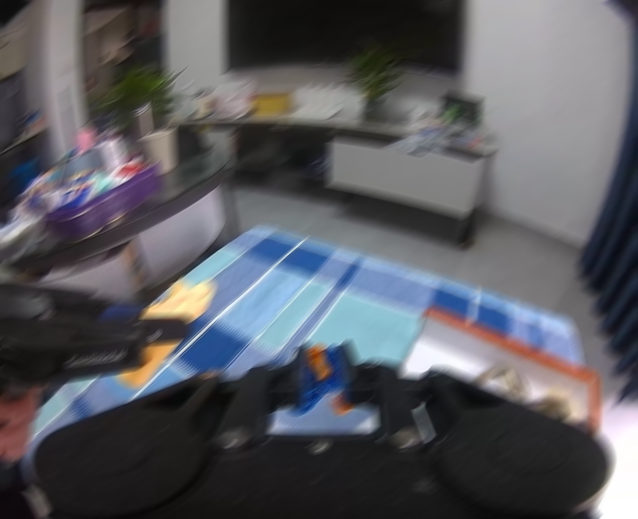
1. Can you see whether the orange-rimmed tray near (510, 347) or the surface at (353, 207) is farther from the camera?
The surface at (353, 207)
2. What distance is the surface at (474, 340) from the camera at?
0.272 m
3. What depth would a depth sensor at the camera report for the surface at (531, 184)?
1.120 m
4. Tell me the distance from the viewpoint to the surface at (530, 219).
1.220 m
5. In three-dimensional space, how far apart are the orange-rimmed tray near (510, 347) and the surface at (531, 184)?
1.305 m
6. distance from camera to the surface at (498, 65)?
0.885 m
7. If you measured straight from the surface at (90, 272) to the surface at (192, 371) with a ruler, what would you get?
0.346 m
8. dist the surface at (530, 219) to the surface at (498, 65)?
0.775 m
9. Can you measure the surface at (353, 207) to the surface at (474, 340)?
1.211 m
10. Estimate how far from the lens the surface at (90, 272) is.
0.424 m
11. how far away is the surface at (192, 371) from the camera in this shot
0.277 m
